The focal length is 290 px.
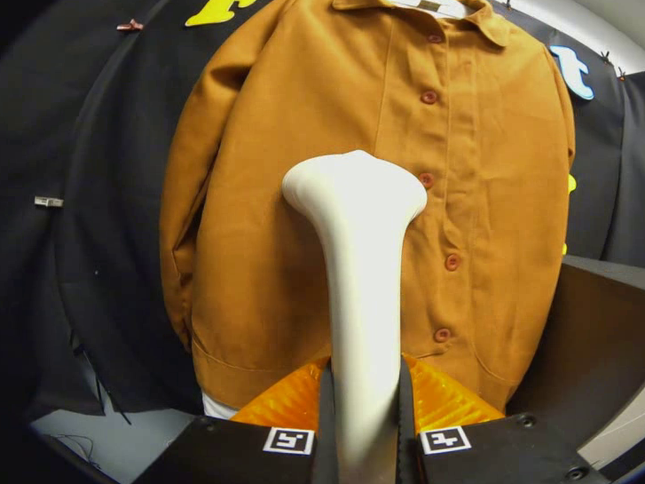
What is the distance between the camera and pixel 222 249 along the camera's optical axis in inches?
8.81

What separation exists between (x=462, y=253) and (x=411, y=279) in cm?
5.3

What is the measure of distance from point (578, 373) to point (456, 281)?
0.154 meters

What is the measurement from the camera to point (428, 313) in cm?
21.7

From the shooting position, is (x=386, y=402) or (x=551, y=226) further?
(x=551, y=226)

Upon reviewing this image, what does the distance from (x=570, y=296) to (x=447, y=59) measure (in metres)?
0.299

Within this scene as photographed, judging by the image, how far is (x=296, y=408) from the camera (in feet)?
0.306

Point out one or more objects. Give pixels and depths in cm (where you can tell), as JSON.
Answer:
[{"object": "brown-orange jacket", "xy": [287, 122], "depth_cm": 22.7}, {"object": "dark-topped cabinet", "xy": [639, 329]}, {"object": "small square black-and-white marker", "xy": [288, 440], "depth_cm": 6.6}, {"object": "white garment steamer", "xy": [357, 276], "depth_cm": 12.4}]

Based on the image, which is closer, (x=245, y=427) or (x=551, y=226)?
(x=245, y=427)

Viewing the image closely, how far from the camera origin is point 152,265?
0.666 m

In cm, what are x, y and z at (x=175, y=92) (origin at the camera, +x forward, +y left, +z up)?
(60.4, 41.4, 44.0)

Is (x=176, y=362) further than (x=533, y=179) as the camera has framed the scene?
Yes

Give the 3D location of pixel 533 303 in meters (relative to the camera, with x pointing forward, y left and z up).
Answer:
(0.213, -0.193, -0.068)

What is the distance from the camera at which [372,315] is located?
11.8 centimetres

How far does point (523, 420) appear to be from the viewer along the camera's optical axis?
0.058 meters

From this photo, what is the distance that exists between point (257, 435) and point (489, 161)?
281mm

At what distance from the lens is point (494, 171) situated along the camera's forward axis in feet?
0.744

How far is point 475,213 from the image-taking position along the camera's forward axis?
22.6cm
